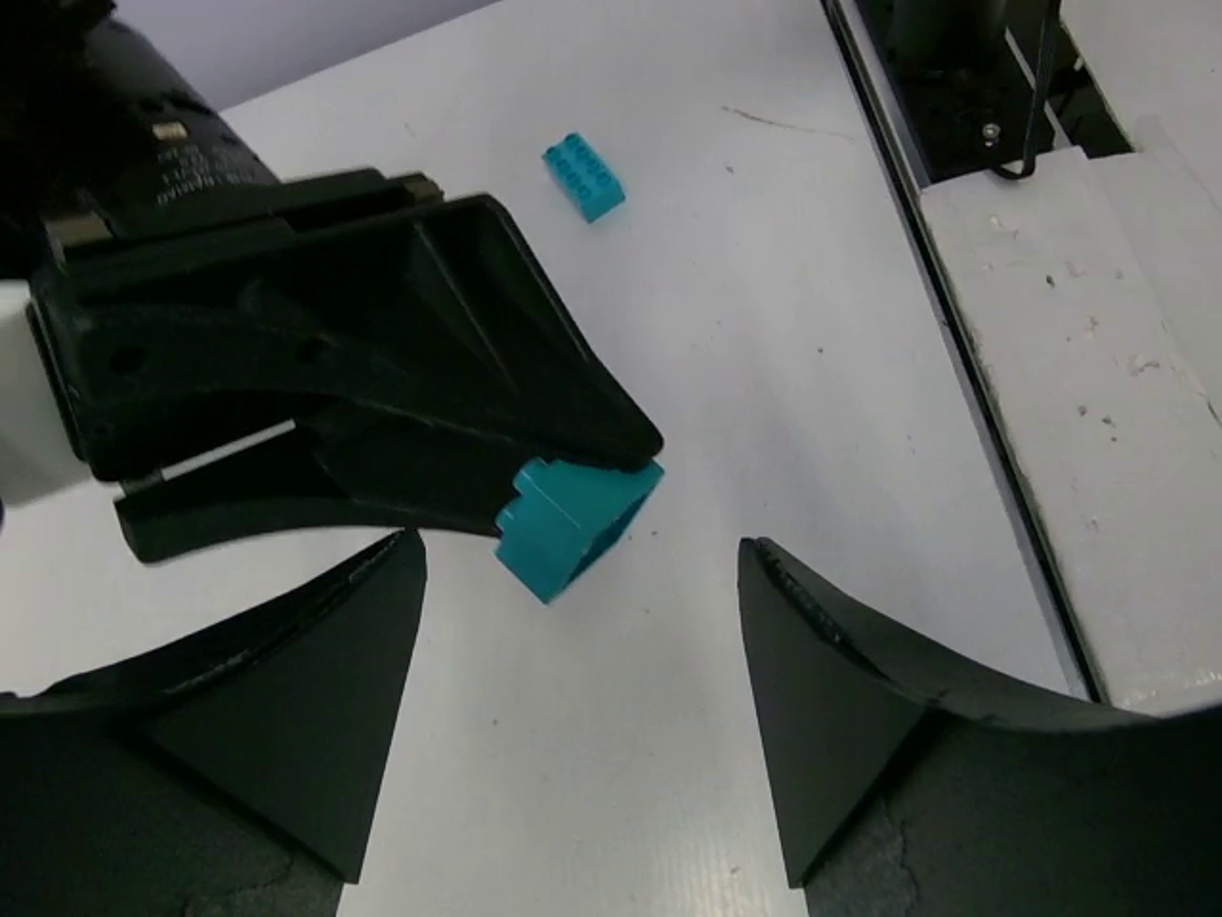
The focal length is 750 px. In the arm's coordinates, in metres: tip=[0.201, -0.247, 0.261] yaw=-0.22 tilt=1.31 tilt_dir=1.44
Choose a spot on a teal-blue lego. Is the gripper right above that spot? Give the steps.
Teal-blue lego: at (569, 511)
Spot straight below the gripper: (757, 695)
Offset right in the picture: about -0.006 m
Offset up in the picture: about 0.014 m
Picture right, in the arm's axes = (cos(yaw), sin(yaw)) = (cos(-0.22), sin(-0.22)) = (0.976, -0.218)
Picture up, in the arm's axes = (-sin(yaw), cos(yaw)) = (0.218, 0.976)
Move = offset right * picture right + offset up * picture up = -0.006 * (0.976, -0.218) + 0.014 * (0.218, 0.976) = (-0.003, 0.015) m
New position = tip + move = (0.201, -0.247) + (-0.003, 0.015) = (0.198, -0.232) m
Distance to move = sqrt((-0.003)^2 + 0.015^2) = 0.015 m
Lined up (within 0.02 m)? 0.015 < 0.02, so yes
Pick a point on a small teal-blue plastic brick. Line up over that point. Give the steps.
Small teal-blue plastic brick: at (592, 186)
Spot straight below the gripper: (757, 695)
Offset right in the picture: about -0.087 m
Offset up in the picture: about 0.333 m
Picture right, in the arm's axes = (cos(yaw), sin(yaw)) = (cos(-0.22), sin(-0.22)) = (0.976, -0.218)
Picture up, in the arm's axes = (-sin(yaw), cos(yaw)) = (0.218, 0.976)
Move = offset right * picture right + offset up * picture up = -0.087 * (0.976, -0.218) + 0.333 * (0.218, 0.976) = (-0.012, 0.344) m
New position = tip + move = (0.201, -0.247) + (-0.012, 0.344) = (0.189, 0.097) m
Distance to move = sqrt((-0.012)^2 + 0.344^2) = 0.344 m
Already lined up (within 0.02 m)? 0.344 >= 0.02, so no
